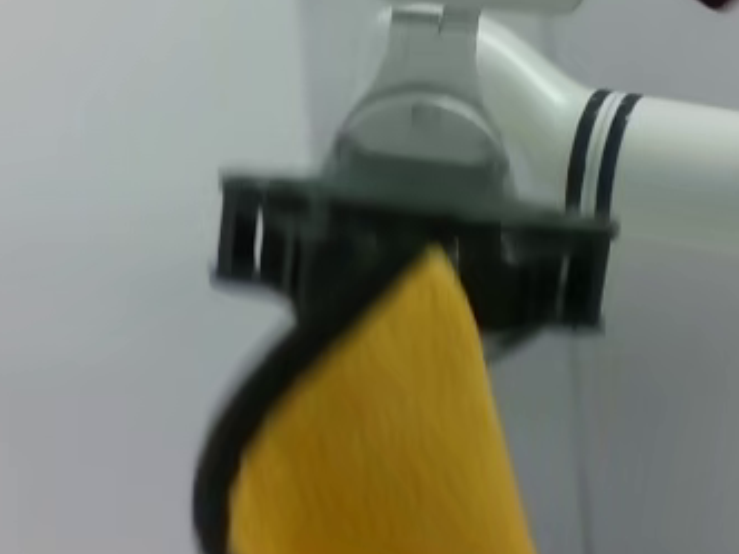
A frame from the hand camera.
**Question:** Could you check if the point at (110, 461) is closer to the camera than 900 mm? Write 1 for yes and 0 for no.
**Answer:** 1

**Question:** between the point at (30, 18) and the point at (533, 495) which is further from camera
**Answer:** The point at (533, 495)

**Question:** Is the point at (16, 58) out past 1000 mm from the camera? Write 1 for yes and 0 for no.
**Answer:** 0

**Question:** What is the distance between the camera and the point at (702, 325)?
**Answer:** 1425 mm

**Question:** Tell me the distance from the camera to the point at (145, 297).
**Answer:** 705 mm

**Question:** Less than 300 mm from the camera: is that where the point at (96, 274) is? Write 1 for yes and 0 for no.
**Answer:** 0

